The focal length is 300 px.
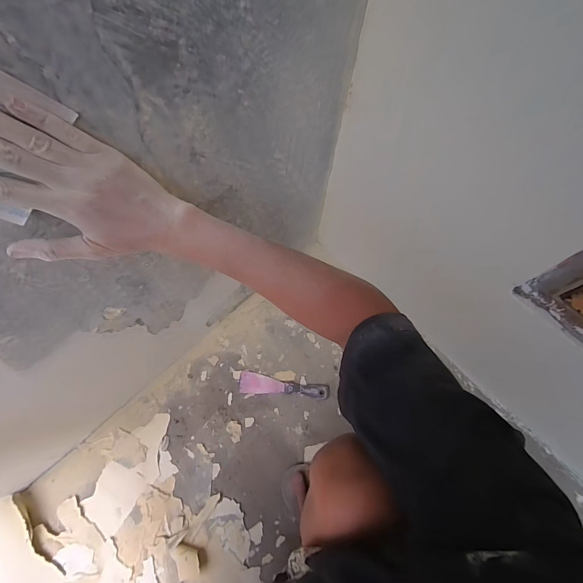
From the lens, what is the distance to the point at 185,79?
0.273 m

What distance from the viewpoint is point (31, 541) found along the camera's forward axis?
1.908 feet

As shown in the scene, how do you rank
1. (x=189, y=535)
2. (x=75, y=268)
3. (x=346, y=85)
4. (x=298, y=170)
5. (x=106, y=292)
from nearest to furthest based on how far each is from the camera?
(x=75, y=268)
(x=106, y=292)
(x=346, y=85)
(x=298, y=170)
(x=189, y=535)

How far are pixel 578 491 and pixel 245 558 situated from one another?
26.66 inches

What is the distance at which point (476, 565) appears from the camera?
5.71 inches

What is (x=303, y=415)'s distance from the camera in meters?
0.672

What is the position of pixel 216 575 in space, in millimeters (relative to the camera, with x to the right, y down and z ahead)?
(-143, 545, 576)

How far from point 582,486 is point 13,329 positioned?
39.13 inches

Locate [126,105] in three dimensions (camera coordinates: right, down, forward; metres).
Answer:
(-0.139, -0.157, 0.254)

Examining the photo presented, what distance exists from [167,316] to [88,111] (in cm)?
36.2

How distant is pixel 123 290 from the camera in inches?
16.29

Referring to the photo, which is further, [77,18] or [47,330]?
[47,330]

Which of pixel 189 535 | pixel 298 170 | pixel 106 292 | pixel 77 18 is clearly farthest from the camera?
pixel 189 535

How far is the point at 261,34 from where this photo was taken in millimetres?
295

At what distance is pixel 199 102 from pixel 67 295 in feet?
0.847

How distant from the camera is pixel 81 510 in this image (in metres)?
0.616

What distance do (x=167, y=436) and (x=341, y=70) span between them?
2.466 ft

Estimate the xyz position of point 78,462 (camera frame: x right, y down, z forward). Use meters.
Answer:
(-0.460, 0.370, 0.648)

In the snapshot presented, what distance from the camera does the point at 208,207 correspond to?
0.410 metres

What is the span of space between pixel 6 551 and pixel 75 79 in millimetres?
825

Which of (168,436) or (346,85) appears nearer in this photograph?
(346,85)

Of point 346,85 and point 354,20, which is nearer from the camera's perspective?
point 354,20

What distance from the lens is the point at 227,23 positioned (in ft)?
0.869
